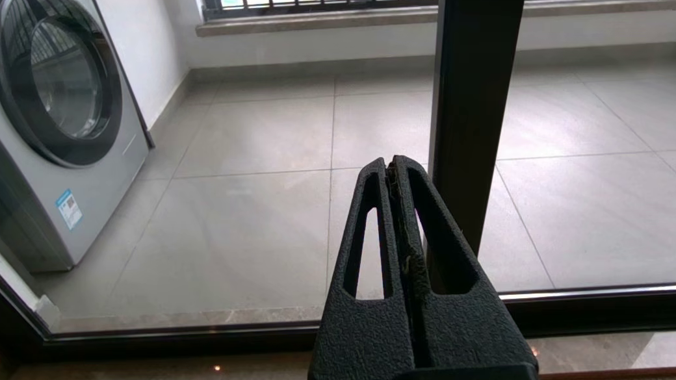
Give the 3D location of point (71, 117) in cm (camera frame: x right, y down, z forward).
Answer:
(-72.3, -19.8, 115.3)

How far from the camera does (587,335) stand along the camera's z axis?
98.3 cm

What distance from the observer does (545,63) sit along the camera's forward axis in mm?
2023

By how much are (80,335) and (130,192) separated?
0.63 meters

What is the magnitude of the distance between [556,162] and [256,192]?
43.35 inches

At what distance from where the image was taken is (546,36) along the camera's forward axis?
2011 mm

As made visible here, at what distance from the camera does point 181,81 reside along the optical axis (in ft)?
6.56

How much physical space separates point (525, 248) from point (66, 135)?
1329 mm

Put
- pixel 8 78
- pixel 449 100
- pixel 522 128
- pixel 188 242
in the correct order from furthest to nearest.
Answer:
pixel 522 128 > pixel 188 242 > pixel 8 78 > pixel 449 100

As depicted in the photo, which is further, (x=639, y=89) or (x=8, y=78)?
(x=639, y=89)

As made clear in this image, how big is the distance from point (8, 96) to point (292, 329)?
2.683 ft

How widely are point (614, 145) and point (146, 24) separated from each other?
1.91 m

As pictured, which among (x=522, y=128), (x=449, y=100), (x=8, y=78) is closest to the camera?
(x=449, y=100)

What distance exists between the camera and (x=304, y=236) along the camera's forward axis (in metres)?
1.33

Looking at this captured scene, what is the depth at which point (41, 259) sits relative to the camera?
3.709ft

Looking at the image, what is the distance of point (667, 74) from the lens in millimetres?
1903

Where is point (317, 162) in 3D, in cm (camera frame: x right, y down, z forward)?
(-7.4, -10.8, 160.0)

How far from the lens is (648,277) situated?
3.697 feet

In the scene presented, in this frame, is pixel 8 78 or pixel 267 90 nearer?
pixel 8 78

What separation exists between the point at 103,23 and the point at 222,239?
781 mm

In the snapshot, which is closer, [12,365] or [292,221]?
[12,365]

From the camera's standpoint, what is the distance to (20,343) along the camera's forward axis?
929 mm

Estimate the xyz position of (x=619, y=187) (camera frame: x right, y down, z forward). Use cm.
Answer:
(97.7, -0.9, 138.5)
